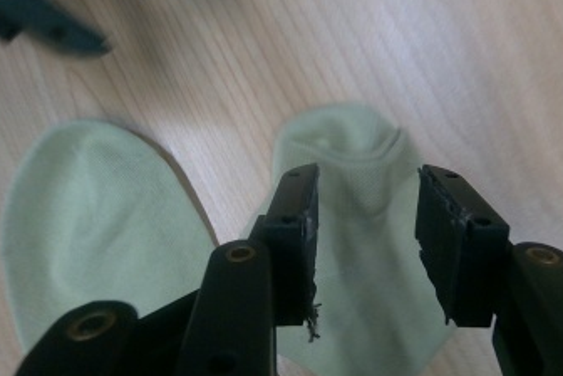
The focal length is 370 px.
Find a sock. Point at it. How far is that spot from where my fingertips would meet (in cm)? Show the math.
Where the fingertips would meet: pixel (361, 200), depth ~ 11.2 cm
Sock: pixel (104, 235), depth ~ 13.5 cm
Forward = object depth - fingertip depth = 13.5 - 11.2 = 2.3 cm
Right of the fingertips ~ -9.4 cm
Down from the fingertips ~ 1.5 cm
Distance = sqrt(forward**2 + right**2 + down**2) = sqrt(2.3**2 + (-9.4)**2 + 1.5**2) = 9.8 cm
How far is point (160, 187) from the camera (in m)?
0.14
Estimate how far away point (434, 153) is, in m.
0.15
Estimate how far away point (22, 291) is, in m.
0.14
